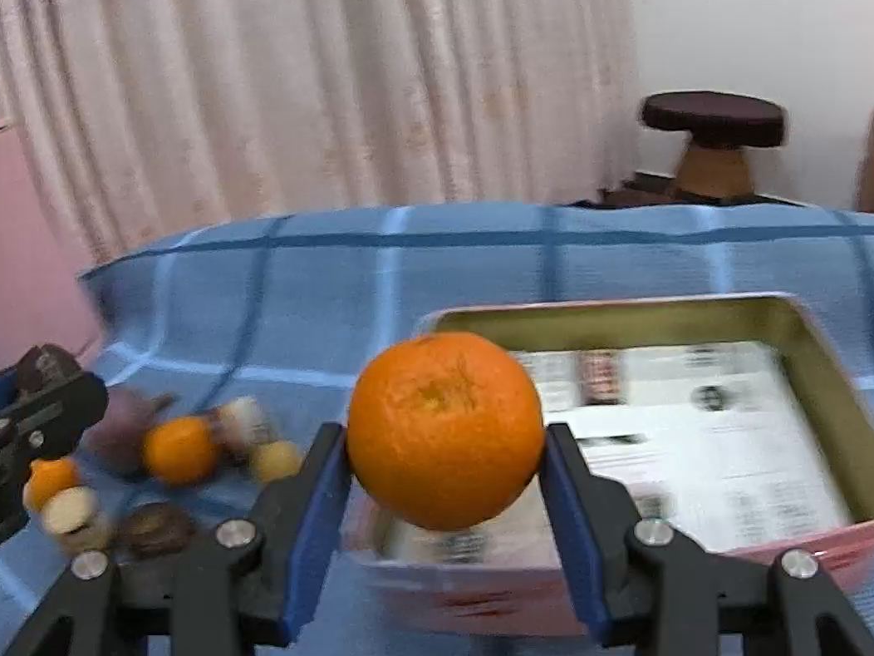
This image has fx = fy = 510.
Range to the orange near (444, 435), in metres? 0.099 m
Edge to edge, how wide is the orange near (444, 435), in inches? 1.7 in
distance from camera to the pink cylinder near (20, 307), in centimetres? 30.9 cm
